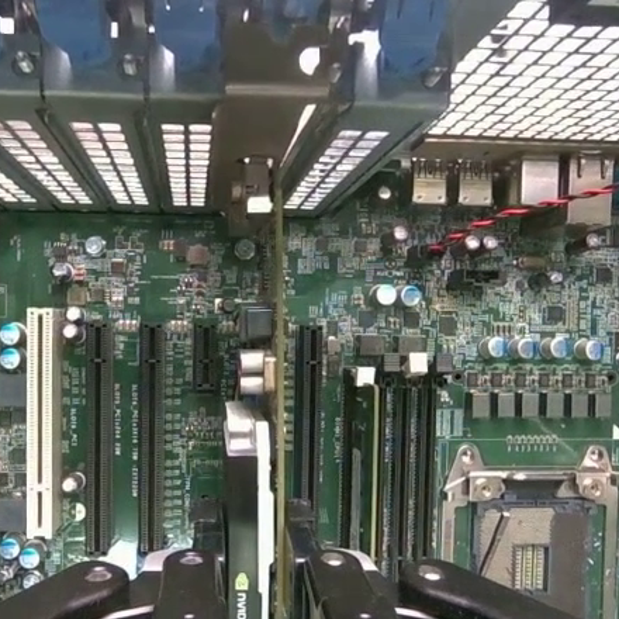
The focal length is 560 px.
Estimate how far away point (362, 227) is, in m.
0.223
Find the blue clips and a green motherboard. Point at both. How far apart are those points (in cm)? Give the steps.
Blue clips: pixel (75, 30), depth ≈ 9.9 cm
Green motherboard: pixel (187, 282), depth ≈ 22.0 cm
Offset in the image plane ≈ 3.4 cm
Depth offset = 22.0 − 9.9 = 12.1 cm
Total distance = √(offset in the image plane² + depth offset²) = √(3.4² + 12.1²) = 12.6 cm
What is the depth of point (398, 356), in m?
0.211
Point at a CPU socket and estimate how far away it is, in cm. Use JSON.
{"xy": [525, 529], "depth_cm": 22.8}
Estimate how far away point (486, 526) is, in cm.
22.8
